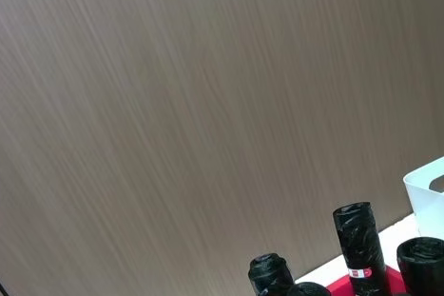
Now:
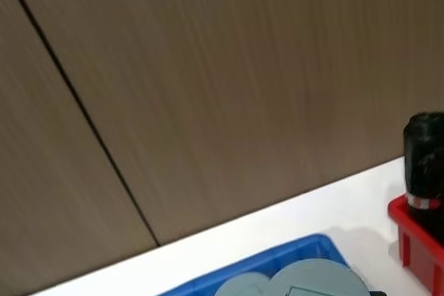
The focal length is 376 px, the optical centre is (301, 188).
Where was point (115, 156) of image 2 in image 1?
out of view
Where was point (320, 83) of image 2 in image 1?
[214, 230]
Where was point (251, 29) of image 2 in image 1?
[146, 200]
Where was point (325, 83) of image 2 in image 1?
[218, 229]
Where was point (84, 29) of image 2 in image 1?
[3, 224]
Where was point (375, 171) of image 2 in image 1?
hidden
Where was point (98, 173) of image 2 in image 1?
out of view
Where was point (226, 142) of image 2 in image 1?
[137, 292]
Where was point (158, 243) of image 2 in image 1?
out of view
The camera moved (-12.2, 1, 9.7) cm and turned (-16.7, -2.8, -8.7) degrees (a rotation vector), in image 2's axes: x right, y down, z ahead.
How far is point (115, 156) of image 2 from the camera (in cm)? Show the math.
In image 1: out of view, so can't triangulate
Estimated depth ≈ 41.1 cm
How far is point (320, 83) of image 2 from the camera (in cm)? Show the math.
In image 1: (214, 230)
Lens distortion: small
Without the rotation = (214, 230) rotated by (16.7, 2.8, 8.7) degrees = (235, 108)
Disparity in x = 235 − 320 = -85 px
Pixels from centre = 235 − 301 = -66 px
Depth = (focal length × move right − pixels from centre × move ahead) / disparity = (376 × (-12.2) − (-66) × 9.7) / (-85) = (-4587.2 − (-640.2)) / (-85) = -3947 / (-85) = 46.4 cm
